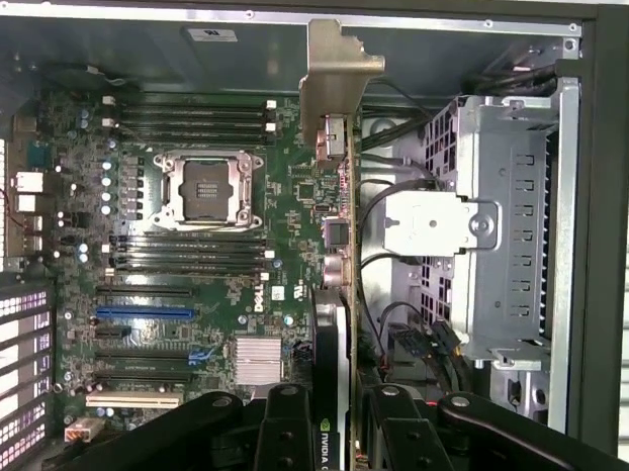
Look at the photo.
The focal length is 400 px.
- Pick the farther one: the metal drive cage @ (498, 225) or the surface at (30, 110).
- It would be the surface at (30, 110).
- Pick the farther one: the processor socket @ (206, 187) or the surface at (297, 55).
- It would be the processor socket @ (206, 187).
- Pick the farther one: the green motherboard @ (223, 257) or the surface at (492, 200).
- It would be the green motherboard @ (223, 257).
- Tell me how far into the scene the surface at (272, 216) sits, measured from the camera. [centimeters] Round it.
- 38cm.
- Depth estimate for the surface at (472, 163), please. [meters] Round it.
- Somewhere near 0.30m.
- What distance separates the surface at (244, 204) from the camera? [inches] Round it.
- The surface at (244, 204) sits about 15in away.
